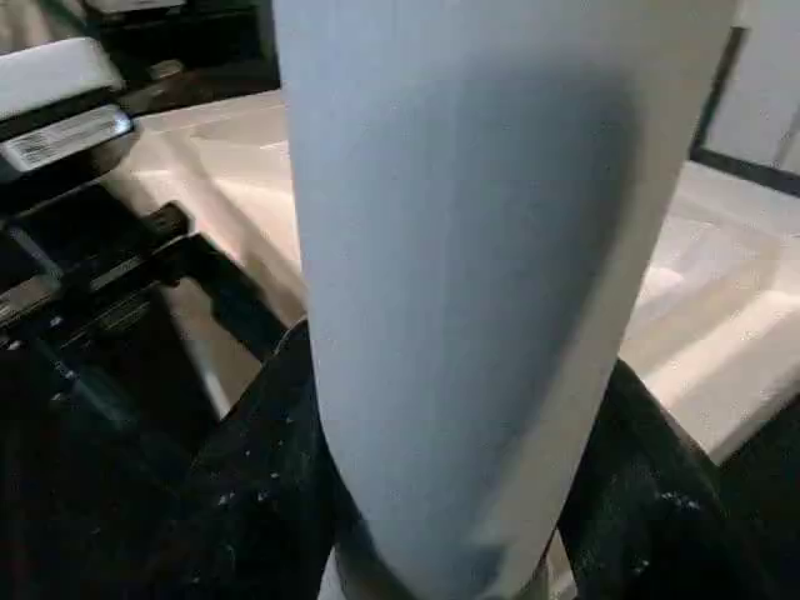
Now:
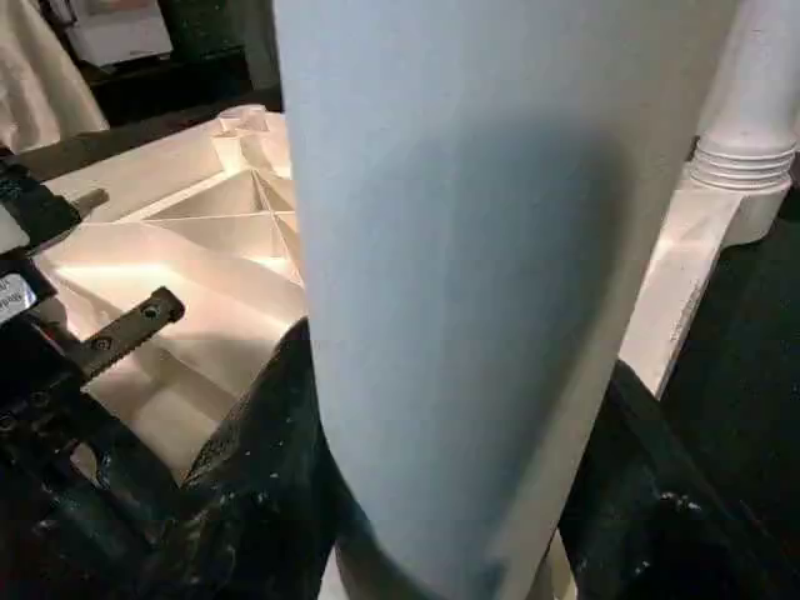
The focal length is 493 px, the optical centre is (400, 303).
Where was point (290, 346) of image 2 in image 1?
on the gripper
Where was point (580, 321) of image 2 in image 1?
on the gripper
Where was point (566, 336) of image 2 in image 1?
on the gripper
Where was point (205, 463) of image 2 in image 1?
on the gripper
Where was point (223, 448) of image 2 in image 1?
on the gripper
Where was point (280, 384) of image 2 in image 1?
on the gripper
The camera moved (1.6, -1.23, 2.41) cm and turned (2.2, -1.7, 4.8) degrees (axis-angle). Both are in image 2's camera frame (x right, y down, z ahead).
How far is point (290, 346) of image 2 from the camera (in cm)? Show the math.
Same point in image 1: it moves with the camera, so can't triangulate
Depth ≈ 7.8 cm
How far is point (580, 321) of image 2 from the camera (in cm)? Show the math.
Same point in image 1: it moves with the camera, so can't triangulate
Depth ≈ 5.2 cm
